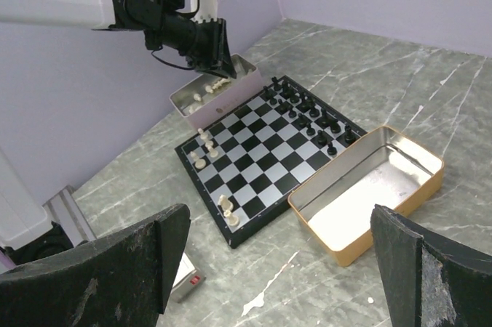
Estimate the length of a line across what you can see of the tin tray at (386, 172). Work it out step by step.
Actual span ≈ 19.6 cm
Edge pixels: (314, 234), (420, 145)
Apparent span = sqrt((420 - 314)^2 + (234 - 145)^2) = 138 px
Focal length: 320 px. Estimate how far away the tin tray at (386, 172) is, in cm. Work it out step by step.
Depth = focal length * actual span / apparent span = 320 * 19.6 / 138 = 45.4 cm
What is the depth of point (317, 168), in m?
0.503
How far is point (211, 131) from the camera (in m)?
0.641
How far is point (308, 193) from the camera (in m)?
0.468
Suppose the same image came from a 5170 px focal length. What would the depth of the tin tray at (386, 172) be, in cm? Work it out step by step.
Depth = focal length * actual span / apparent span = 5170 * 19.6 / 138 = 734.3 cm
